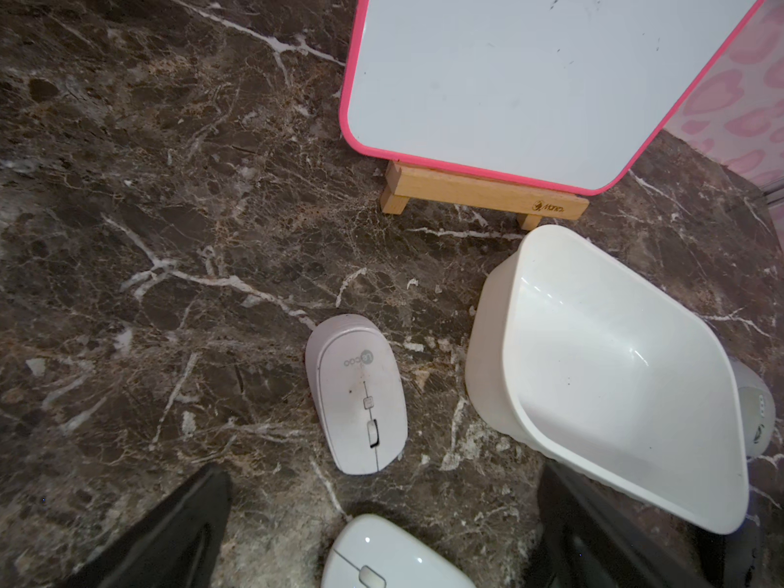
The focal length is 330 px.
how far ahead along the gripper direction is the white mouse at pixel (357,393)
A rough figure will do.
about 95 mm
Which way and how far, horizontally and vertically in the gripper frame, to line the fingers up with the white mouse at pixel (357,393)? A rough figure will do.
17 mm to the left and 57 mm down
